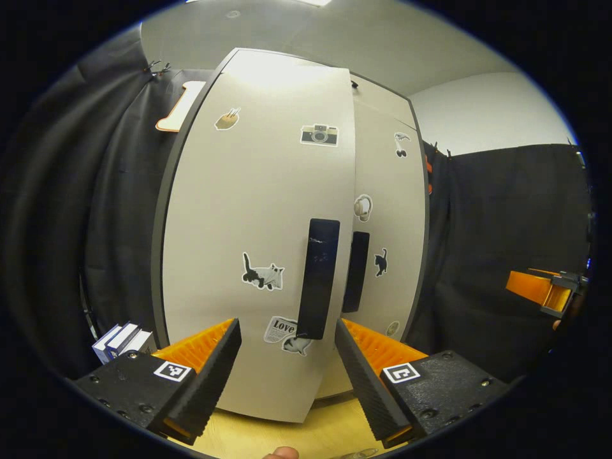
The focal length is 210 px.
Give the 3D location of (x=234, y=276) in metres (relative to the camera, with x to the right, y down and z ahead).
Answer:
(-0.086, 0.065, 0.228)

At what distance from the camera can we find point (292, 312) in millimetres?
225

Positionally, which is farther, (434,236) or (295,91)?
(434,236)

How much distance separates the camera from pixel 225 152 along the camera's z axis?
9.48 inches

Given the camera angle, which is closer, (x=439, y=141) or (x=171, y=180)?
(x=171, y=180)

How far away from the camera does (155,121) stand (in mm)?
468

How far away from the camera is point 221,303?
22.4cm

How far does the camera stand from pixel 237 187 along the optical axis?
238 millimetres

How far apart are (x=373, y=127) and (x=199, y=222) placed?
388 millimetres

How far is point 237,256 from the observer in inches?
9.08

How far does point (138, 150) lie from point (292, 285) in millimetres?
696

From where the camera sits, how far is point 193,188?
23.4 centimetres

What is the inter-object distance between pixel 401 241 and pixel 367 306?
153 millimetres

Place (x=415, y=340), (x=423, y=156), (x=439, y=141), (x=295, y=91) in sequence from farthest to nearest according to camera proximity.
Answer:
(x=439, y=141)
(x=415, y=340)
(x=423, y=156)
(x=295, y=91)

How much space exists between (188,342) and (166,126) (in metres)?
0.724

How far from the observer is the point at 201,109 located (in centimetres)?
24.4

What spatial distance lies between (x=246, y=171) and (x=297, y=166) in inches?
2.54

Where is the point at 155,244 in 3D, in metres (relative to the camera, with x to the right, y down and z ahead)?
(-0.208, 0.023, 0.225)

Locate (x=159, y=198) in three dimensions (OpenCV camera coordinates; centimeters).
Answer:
(-20.5, -5.1, 23.1)

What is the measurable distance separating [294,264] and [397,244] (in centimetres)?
22.4

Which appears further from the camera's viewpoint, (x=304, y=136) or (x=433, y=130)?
(x=433, y=130)

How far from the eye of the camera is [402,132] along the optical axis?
394 millimetres

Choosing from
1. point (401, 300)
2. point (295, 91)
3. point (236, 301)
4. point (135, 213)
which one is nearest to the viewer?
point (236, 301)
